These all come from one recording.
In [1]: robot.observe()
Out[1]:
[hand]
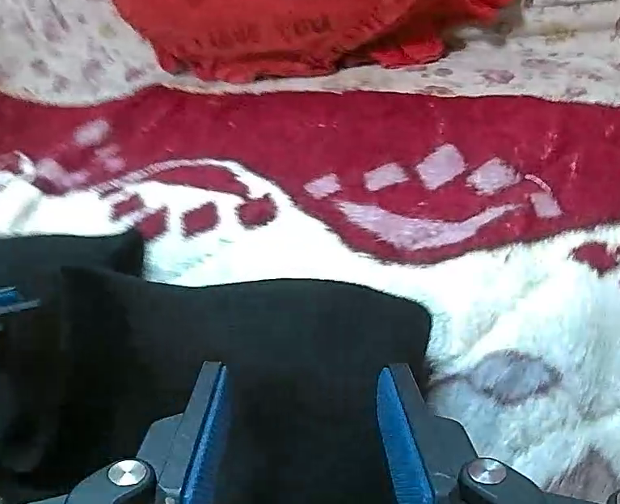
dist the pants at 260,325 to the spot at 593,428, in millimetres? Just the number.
115
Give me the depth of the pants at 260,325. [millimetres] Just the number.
159
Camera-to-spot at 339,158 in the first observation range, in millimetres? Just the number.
260
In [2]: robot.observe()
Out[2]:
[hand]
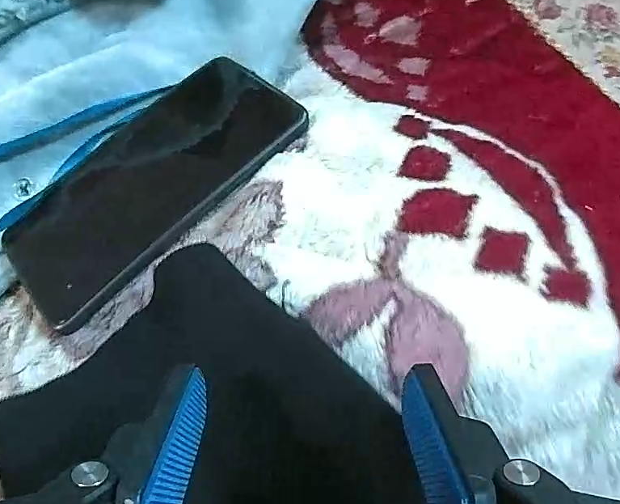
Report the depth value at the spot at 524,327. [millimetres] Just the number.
164
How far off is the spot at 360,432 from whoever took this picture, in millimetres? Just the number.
130
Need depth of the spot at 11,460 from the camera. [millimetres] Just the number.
140
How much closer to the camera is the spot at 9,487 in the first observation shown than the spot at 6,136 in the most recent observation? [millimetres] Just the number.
70
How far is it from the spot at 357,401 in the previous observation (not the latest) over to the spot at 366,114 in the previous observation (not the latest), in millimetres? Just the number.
191
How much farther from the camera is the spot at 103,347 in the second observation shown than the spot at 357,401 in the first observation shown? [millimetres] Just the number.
26
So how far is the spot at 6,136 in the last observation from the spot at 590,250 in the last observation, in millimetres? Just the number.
282
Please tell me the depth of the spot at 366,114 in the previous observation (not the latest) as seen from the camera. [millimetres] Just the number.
284
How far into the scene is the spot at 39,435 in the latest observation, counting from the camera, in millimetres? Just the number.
145
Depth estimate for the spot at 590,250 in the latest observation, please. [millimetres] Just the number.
177
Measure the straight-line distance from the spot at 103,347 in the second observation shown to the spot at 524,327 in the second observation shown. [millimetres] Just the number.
150
